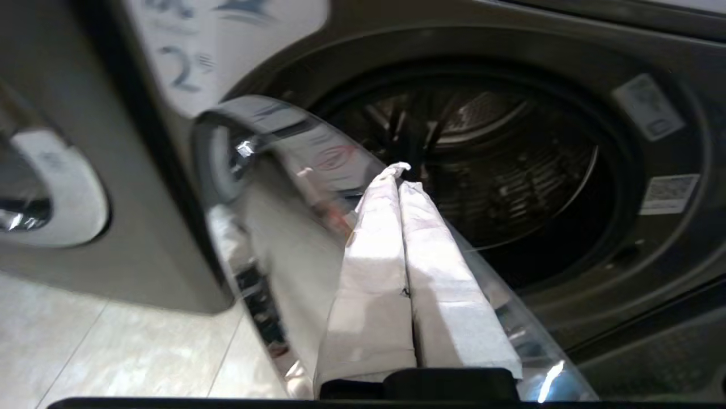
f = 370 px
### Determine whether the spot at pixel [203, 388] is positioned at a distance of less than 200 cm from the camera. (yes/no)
Yes.

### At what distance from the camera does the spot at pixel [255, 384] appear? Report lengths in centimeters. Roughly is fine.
Approximately 83 cm.

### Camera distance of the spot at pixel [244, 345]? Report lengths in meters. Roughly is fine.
Approximately 0.87 m.

